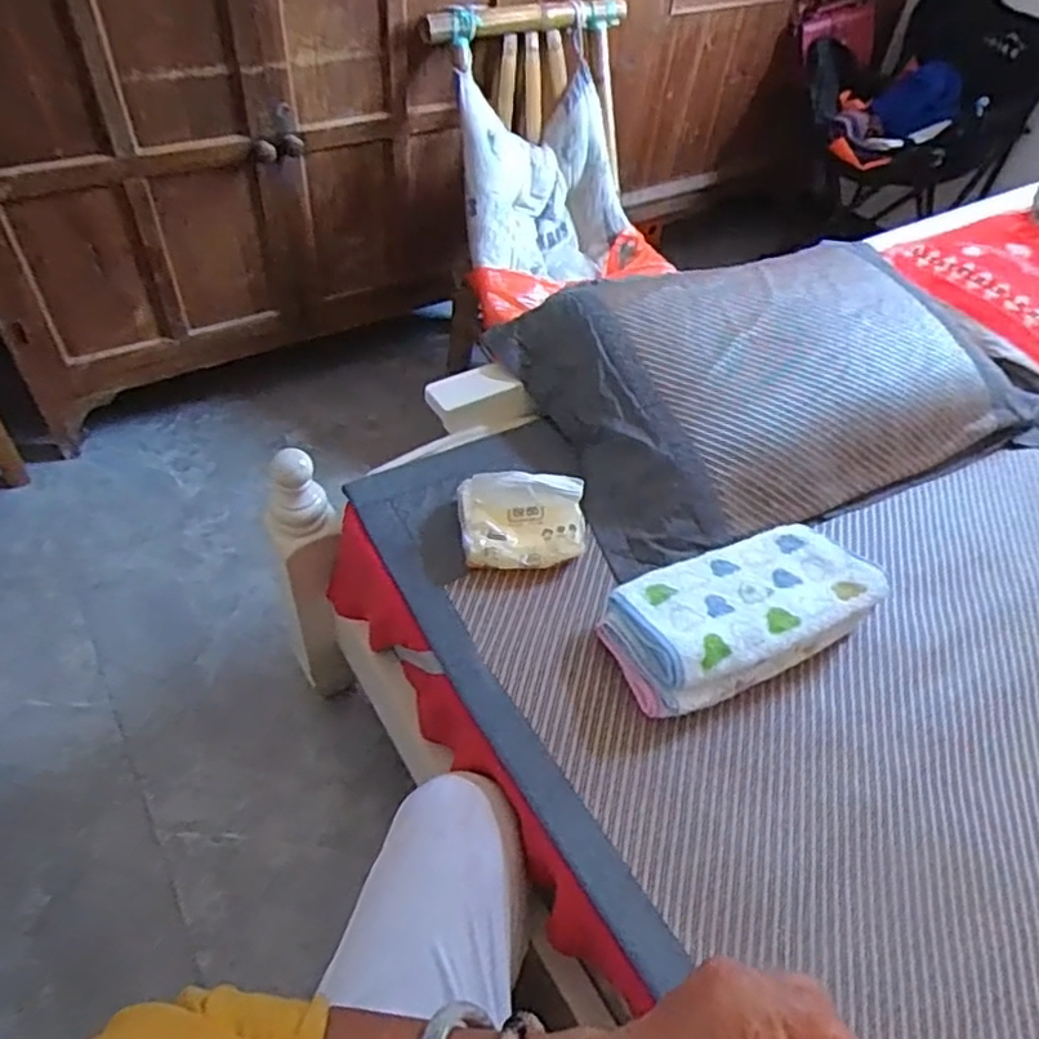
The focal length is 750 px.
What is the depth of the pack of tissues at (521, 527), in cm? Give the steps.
Edges: (459, 520), (585, 520)
Actual size: about 13.0 cm
Size in the image = 585 - 459 = 126 px
Depth = focal length * actual size / size in the image = 750 * 13.0 / 126 = 77.4 cm
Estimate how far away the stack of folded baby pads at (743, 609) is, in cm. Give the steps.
Edges: (626, 681), (877, 567)
Actual size: about 26.8 cm
Size in the image = sqrt((877 - 626)^2 + (681 - 567)^2) = 276 px
Depth = focal length * actual size / size in the image = 750 * 26.8 / 276 = 72.8 cm
